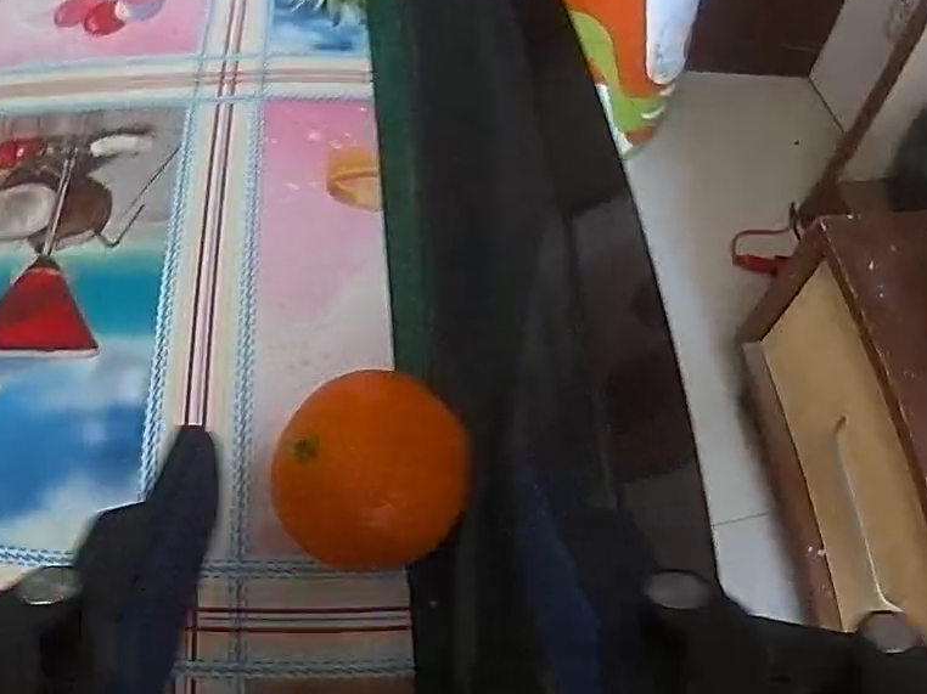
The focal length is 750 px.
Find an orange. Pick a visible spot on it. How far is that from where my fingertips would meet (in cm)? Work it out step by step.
Where the fingertips would meet: at (360, 457), depth: about 12.9 cm
Orange: at (370, 462), depth: about 11.3 cm
Ahead = object depth - fingertip depth = 11.3 - 12.9 = -1.6 cm
Right of the fingertips: about 0.1 cm
Down from the fingertips: about -0.4 cm
Straight-line distance = sqrt(ahead^2 + right^2 + down^2) = sqrt((-1.6)^2 + 0.1^2 + (-0.4)^2) = 1.7 cm
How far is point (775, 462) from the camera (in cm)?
81.8
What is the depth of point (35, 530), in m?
0.134
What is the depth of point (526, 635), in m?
0.121
